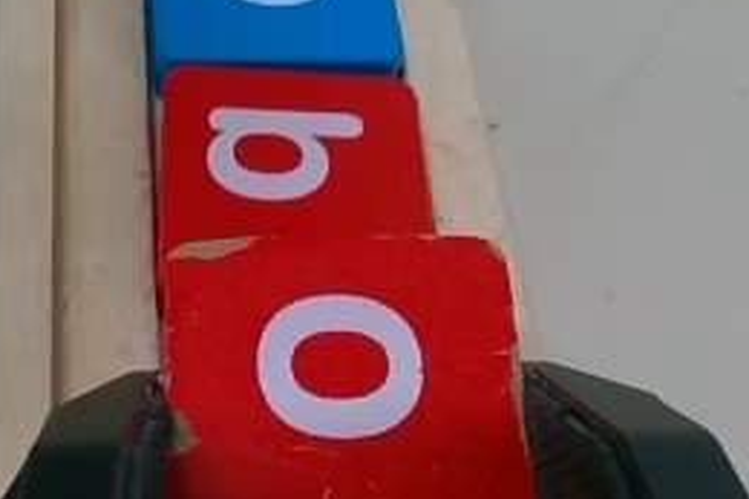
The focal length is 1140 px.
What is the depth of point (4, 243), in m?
0.13
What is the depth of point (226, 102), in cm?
13.2
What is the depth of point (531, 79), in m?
0.16
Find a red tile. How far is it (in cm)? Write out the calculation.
Position in the image: (347, 457)
Edges: (176, 421), (519, 412)
Size in the image = √((519 − 176)² + (421 − 412)²) = 343 px
Real size ≈ 2.9 cm
Depth = focal length × real size ÷ size in the image = 1140 × 2.9 ÷ 343 = 9.6 cm
